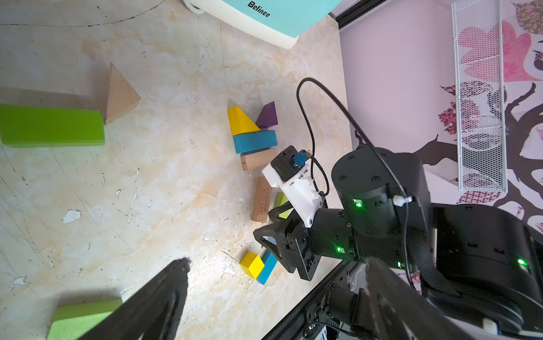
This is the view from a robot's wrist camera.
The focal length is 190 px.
[request] Tell me which of the tan wedge at (119, 94) and the long green bar at (51, 125) is more distant from the lens. Answer in a sentence.
[reply] The tan wedge is the farther one.
[request] How far from the camera would you say the yellow wedge at (239, 121) is (metres)? Answer in a sentence.
[reply] The camera is 0.302 m from the yellow wedge at (239, 121).
[request] What's the range from the camera to the point at (448, 181) (metres)? Answer in a sentence.
[reply] It's 0.548 m away.
[request] What's the z-distance of the point at (234, 84) from the camera (metres)? Tell me briefly.
[reply] Close to 0.334 m.
[request] How far away from the viewer does the point at (222, 236) sit (metres)? Tell me briefly.
[reply] Maybe 0.295 m.
[request] What depth does the camera see the point at (231, 197) at (metres)? Tell me briefly.
[reply] Approximately 0.313 m.
[request] The point at (270, 321) vs the point at (163, 166), which is nearer the lens? Answer in a sentence.
[reply] The point at (163, 166) is nearer.
[request] What is the distance between the camera and the point at (108, 284) (metres)? Answer in a sentence.
[reply] The camera is 0.201 m from the point at (108, 284).
